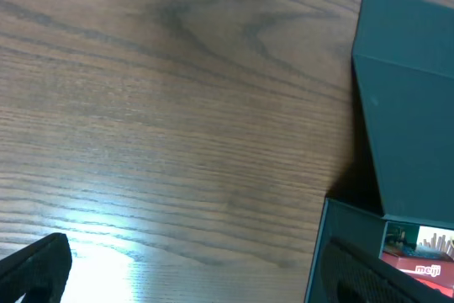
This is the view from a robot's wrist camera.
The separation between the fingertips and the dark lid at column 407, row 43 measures 14 inches.
